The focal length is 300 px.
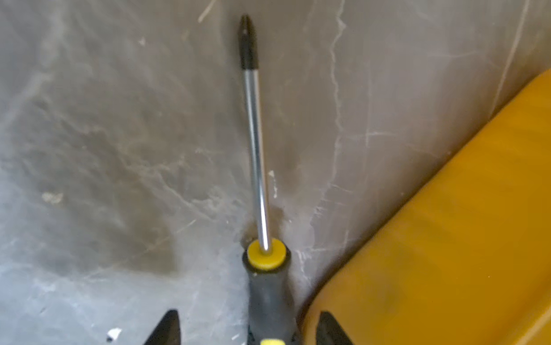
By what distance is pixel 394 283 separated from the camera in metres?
0.137

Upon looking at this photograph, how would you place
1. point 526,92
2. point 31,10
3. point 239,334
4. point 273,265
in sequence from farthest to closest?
1. point 526,92
2. point 239,334
3. point 273,265
4. point 31,10

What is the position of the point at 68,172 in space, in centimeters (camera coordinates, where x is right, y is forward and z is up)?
(-5.4, 7.3, 0.0)

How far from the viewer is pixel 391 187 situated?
15.6 centimetres

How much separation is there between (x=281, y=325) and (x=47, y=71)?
0.110 m

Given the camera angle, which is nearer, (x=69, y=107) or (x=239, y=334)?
(x=69, y=107)

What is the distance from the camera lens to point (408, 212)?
0.513ft

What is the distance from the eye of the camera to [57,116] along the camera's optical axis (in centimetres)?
6.7

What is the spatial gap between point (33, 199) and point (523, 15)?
0.211 metres

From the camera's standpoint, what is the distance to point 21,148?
66 millimetres

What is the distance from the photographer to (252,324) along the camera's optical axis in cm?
12.1

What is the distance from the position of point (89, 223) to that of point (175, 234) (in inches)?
1.06

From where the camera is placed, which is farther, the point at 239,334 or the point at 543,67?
the point at 543,67

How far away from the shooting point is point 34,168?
0.069 m

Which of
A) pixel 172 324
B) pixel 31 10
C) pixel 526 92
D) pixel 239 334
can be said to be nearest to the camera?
pixel 31 10

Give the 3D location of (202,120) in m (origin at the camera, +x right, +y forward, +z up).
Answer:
(-0.022, 0.087, 0.015)

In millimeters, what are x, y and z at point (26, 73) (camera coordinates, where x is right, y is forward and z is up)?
(-55, 60, 21)

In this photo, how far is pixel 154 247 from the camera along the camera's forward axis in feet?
0.318

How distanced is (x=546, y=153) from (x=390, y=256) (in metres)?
0.077

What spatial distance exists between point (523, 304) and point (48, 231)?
15.2 centimetres

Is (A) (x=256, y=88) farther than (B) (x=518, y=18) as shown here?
No

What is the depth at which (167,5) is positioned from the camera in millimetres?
70

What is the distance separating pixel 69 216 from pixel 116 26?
5.0 cm
